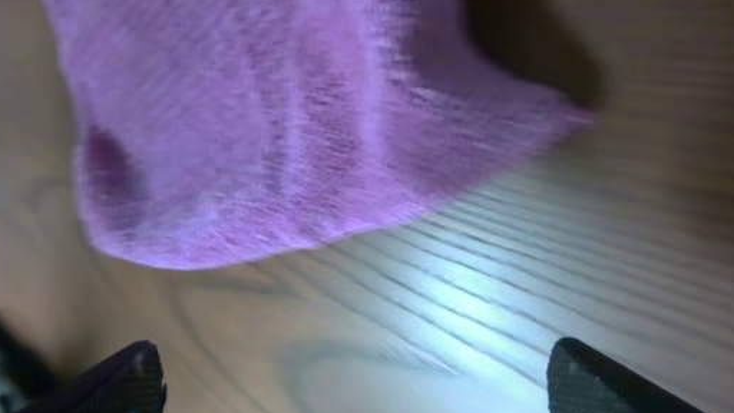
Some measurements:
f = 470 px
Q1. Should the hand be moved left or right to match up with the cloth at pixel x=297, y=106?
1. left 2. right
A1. 1

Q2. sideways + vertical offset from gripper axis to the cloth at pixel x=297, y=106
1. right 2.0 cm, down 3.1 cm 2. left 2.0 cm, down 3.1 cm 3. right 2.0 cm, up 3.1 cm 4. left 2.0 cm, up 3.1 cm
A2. 4

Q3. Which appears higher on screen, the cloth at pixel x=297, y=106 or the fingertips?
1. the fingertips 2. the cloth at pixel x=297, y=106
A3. 2

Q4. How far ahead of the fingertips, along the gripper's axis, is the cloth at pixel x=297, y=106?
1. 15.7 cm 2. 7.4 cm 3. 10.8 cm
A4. 3

